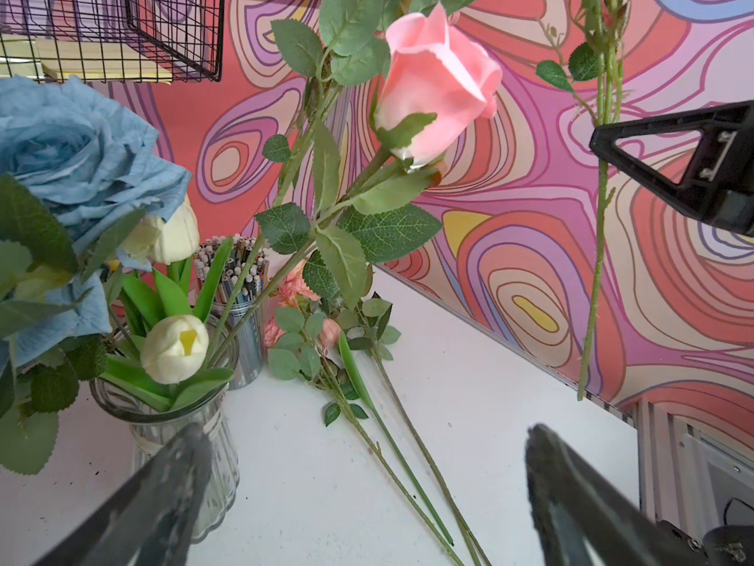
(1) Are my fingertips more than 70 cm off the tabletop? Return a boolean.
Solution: False
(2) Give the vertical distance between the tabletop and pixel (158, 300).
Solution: 25.2 cm
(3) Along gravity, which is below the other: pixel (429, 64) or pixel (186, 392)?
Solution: Pixel (186, 392)
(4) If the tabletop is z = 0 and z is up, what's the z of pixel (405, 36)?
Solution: 43.7 cm
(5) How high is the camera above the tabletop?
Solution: 44.9 cm
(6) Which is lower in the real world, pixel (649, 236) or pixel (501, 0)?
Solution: Pixel (649, 236)
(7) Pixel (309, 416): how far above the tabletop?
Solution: 0.0 cm
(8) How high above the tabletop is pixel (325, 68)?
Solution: 40.4 cm
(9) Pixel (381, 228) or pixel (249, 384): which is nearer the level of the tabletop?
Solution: Pixel (249, 384)
